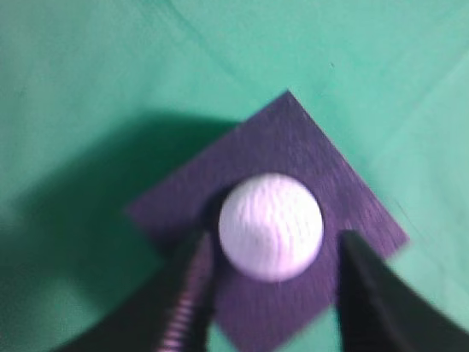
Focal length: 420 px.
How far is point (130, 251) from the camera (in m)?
0.231
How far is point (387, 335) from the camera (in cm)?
7.2
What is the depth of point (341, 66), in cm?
25.7
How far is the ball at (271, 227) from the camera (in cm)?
15.1
